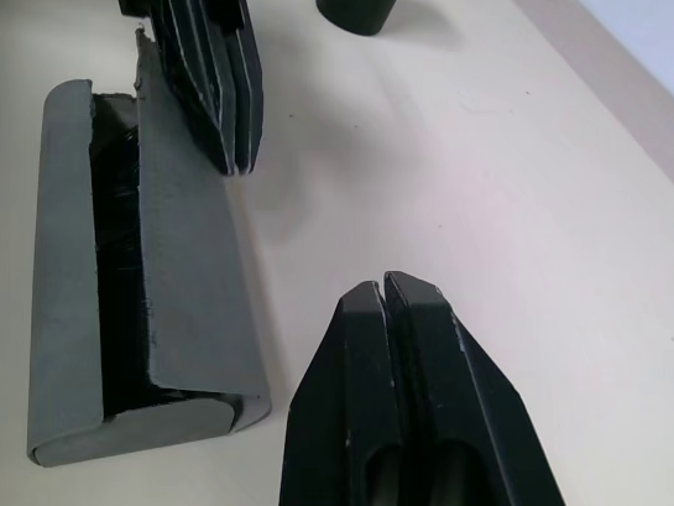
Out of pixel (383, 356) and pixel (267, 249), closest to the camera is pixel (383, 356).
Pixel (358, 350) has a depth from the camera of 7cm.
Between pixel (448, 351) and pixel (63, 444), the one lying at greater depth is pixel (63, 444).
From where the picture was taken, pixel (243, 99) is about 19cm away.
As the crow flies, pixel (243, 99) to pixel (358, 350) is 14cm.
